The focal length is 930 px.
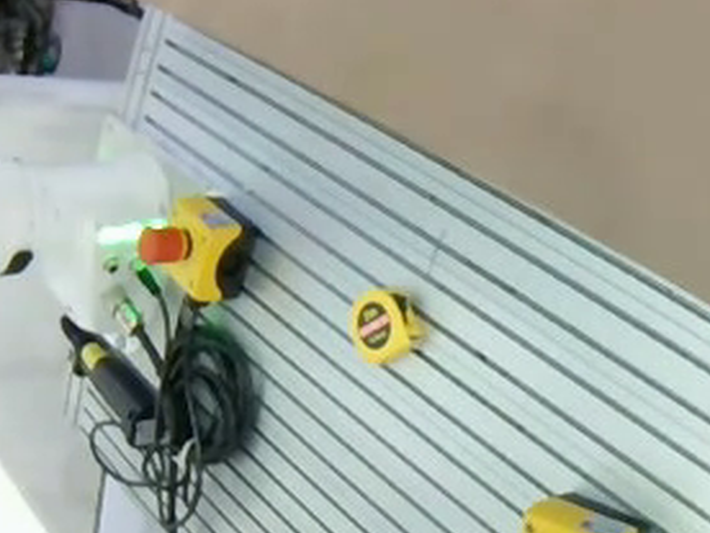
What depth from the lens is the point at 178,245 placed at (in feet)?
2.927

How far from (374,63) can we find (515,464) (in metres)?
0.323

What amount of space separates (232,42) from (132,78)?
416mm

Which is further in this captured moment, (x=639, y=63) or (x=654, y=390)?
(x=654, y=390)

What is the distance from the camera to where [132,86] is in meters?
1.090

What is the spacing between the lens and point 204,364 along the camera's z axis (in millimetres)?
958

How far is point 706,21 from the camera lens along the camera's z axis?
43.4cm

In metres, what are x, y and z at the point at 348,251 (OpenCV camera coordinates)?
(-0.006, -0.014, 0.828)

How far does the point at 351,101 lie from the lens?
620mm

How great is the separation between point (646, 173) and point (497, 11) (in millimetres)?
138

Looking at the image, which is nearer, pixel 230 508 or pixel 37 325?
pixel 230 508

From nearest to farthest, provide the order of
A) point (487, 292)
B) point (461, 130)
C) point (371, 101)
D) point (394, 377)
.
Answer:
point (461, 130) < point (371, 101) < point (487, 292) < point (394, 377)

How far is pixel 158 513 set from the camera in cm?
105.3

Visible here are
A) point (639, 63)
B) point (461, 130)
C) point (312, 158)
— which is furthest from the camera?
point (312, 158)

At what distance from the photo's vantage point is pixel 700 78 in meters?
0.438

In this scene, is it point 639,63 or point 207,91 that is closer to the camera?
point 639,63

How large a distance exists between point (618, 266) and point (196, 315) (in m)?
0.493

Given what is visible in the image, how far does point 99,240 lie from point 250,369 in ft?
0.681

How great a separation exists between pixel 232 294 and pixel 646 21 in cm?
57.3

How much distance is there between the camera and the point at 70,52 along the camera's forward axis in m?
2.882

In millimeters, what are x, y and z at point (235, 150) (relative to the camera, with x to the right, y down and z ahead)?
(-123, -117, 945)

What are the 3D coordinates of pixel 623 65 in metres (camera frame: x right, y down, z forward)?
(0.137, -0.107, 0.471)

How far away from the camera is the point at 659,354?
1.999ft
